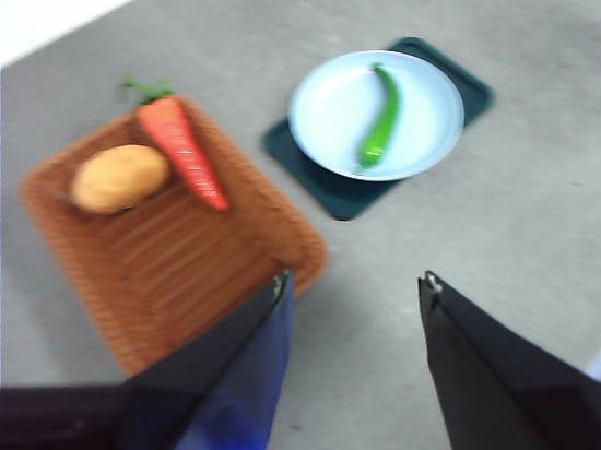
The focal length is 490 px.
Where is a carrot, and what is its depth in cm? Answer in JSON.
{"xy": [161, 116], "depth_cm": 53.3}
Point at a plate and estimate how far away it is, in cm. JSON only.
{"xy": [339, 99], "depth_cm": 63.7}
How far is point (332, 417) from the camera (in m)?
0.445
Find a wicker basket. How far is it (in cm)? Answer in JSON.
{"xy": [156, 270], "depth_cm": 50.8}
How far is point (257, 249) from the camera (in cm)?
52.0
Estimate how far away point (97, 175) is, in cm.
50.3
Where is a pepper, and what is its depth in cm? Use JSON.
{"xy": [373, 149], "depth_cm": 57.2}
